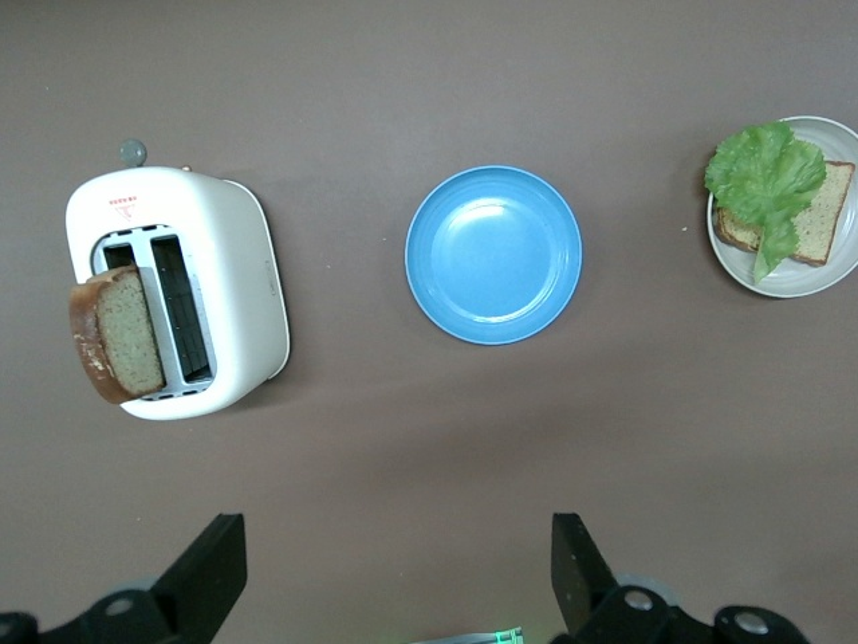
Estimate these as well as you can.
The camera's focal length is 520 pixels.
- Should a rope on the toaster be pulled rightwards to centre it in the frame?
- Yes
- Rotating the image by a half turn, which half holds the toaster, left or right?
- Right
